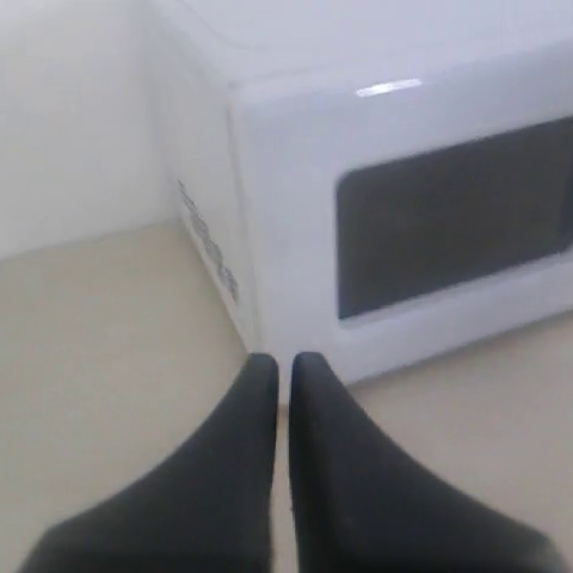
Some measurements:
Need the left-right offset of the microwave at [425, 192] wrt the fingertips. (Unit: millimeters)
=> Roughly 85 mm to the right for the microwave at [425, 192].
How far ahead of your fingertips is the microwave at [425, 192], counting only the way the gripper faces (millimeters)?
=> 269 mm in the pointing direction.
